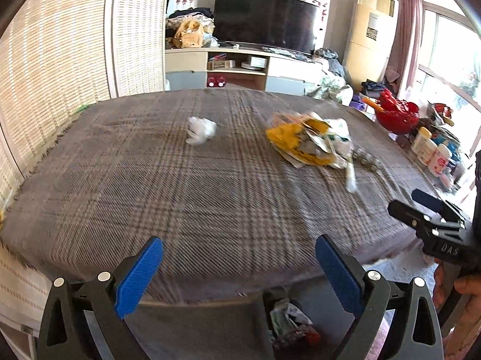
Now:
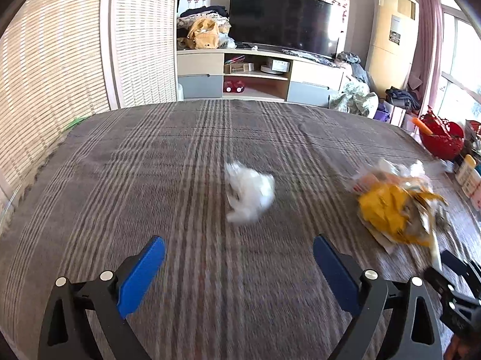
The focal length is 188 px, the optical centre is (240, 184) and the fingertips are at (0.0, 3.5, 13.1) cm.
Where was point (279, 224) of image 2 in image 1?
[216, 146]
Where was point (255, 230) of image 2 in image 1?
[201, 148]
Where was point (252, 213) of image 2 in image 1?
[200, 138]
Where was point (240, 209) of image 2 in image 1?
[194, 136]
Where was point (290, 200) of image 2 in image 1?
[227, 137]
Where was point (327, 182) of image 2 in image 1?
[256, 130]
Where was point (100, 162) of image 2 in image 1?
[111, 126]
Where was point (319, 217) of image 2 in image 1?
[243, 145]
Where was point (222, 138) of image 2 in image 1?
[192, 110]
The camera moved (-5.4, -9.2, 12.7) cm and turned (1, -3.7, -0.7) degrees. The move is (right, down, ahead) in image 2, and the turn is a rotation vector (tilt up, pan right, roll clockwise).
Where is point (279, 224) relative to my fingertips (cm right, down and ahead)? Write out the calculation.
Same point in image 1: (216, 146)
Lens distortion: small
With the camera's turn undone = (216, 146) rotated by (-1, 3.7, 0.7) degrees = (229, 149)
Disparity in y = 149 - 224 = -75 px
Pixels from centre = 149 - 184 = -35 px
Depth = (focal length * move down - pixels from centre * move ahead) / disparity = (188 * (-9.2) - (-35) * 12.7) / (-75) = (-1729.6 - (-444.5)) / (-75) = -1285.1 / (-75) = 17.1 cm
Right of the camera = (x - centre x) * depth / focal length = (279 - 240) * 17.1 / 188 = 3.5 cm
Down from the camera = (y - centre y) * depth / focal length = (224 - 184) * 17.1 / 188 = 3.6 cm
From the fingertips = (right, down, depth) - fingertips = (3.5, 3.6, 17.1) - (0.0, 3.5, 13.1) = (3.5, 0.1, 4.0) cm
Between the fingers? no
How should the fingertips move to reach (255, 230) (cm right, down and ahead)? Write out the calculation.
Same point in image 1: (201, 148)
Lens distortion: small
With the camera's turn undone = (201, 148) rotated by (-1, 3.7, 0.7) degrees = (214, 151)
Disparity in y = 151 - 230 = -79 px
Pixels from centre = 151 - 184 = -33 px
Depth = (focal length * move down - pixels from centre * move ahead) / disparity = (188 * (-9.2) - (-33) * 12.7) / (-79) = (-1729.6 - (-419.1)) / (-79) = -1310.5 / (-79) = 16.6 cm
Right of the camera = (x - centre x) * depth / focal length = (255 - 240) * 16.6 / 188 = 1.3 cm
Down from the camera = (y - centre y) * depth / focal length = (230 - 184) * 16.6 / 188 = 4.1 cm
From the fingertips = (right, down, depth) - fingertips = (1.3, 4.1, 16.6) - (0.0, 3.5, 13.1) = (1.3, 0.6, 3.5) cm
Between the fingers? no
